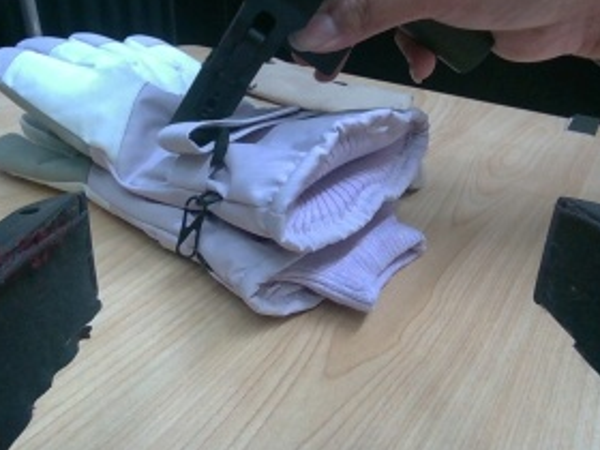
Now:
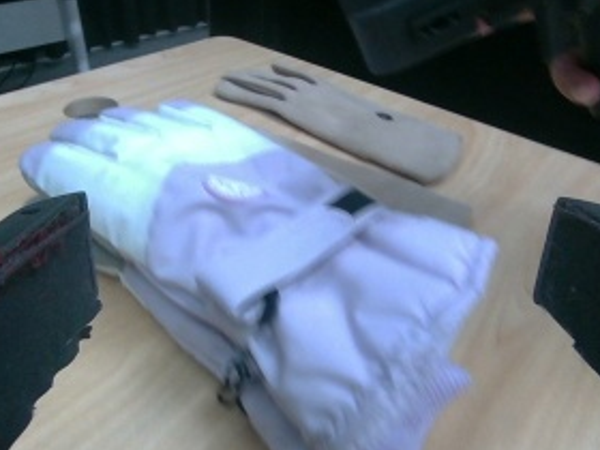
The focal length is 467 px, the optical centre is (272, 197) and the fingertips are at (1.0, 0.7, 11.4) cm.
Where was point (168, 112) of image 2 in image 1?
[137, 47]
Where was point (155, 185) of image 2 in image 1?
[131, 93]
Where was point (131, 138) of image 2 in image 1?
[104, 57]
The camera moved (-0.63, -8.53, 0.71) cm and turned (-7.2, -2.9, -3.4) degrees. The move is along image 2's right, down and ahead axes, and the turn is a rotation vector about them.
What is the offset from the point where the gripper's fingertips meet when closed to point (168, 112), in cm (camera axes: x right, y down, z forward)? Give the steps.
Same point in image 1: (137, 47)
Lens distortion: small
Corrected for the turn = (137, 47) rotated by (7.2, 2.9, 3.4) degrees = (167, -26)
Disparity in y = -26 − 112 = -138 px
Pixels from centre = -26 − 197 = -223 px
Depth = (focal length × move down − pixels from centre × move ahead) ÷ disparity = (467 × (-8.53) − (-223) × 0.71) ÷ (-138) = (-3983.51 − (-158.33)) ÷ (-138) = -3825.18 ÷ (-138) = 27.7 cm
Right of the camera = (x − centre x) × depth ÷ focal length = (168 − 272) × 27.7 ÷ 467 = -6.2 cm
Down from the camera = (y − centre y) × depth ÷ focal length = (112 − 197) × 27.7 ÷ 467 = -5.0 cm
Offset = (right, down, depth) − fingertips = (-6.2, -5.0, 27.7) − (1.0, 0.7, 11.4) = (-7.2, -5.7, 16.3) cm
Between the fingers? no
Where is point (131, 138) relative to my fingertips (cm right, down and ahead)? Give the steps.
Same point in image 1: (104, 57)
Lens distortion: small
Corrected for the turn = (104, 57) rotated by (7.2, 2.9, 3.4) degrees = (133, -16)
Disparity in y = -16 − 138 = -154 px
Pixels from centre = -16 − 197 = -213 px
Depth = (focal length × move down − pixels from centre × move ahead) ÷ disparity = (467 × (-8.53) − (-213) × 0.71) ÷ (-154) = (-3983.51 − (-151.23)) ÷ (-154) = -3832.28 ÷ (-154) = 24.9 cm
Right of the camera = (x − centre x) × depth ÷ focal length = (131 − 272) × 24.9 ÷ 467 = -7.5 cm
Down from the camera = (y − centre y) × depth ÷ focal length = (138 − 197) × 24.9 ÷ 467 = -3.1 cm
Offset = (right, down, depth) − fingertips = (-7.5, -3.1, 24.9) − (1.0, 0.7, 11.4) = (-8.5, -3.8, 13.5) cm
Between the fingers? no
